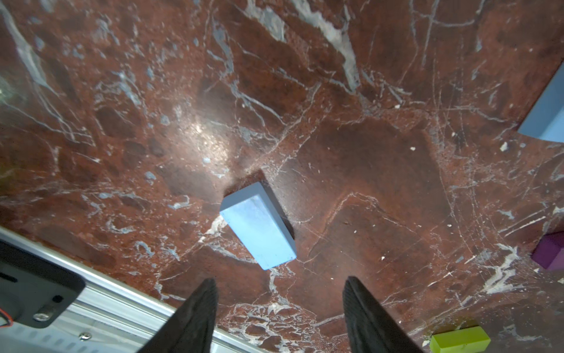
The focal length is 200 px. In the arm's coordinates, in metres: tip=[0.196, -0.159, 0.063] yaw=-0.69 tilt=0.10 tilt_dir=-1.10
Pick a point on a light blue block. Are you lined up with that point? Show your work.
Light blue block: at (259, 225)
Spot straight below the gripper: (275, 224)
Error right in the picture ≈ -0.011 m
Error up in the picture ≈ 0.000 m
Picture right, in the arm's axes = (cos(yaw), sin(yaw)) = (cos(-0.69), sin(-0.69)) = (0.771, -0.637)
Picture up, in the arm's axes = (-sin(yaw), cos(yaw)) = (0.637, 0.771)
Move = error right * picture right + error up * picture up = -0.011 * (0.771, -0.637) + 0.000 * (0.637, 0.771) = (-0.008, 0.007) m
New position = tip + move = (0.196, -0.159) + (-0.008, 0.007) = (0.188, -0.152) m
Length of the move = sqrt((-0.008)^2 + 0.007^2) = 0.011 m
Lined up (within 0.02 m)? 0.011 < 0.02, so yes
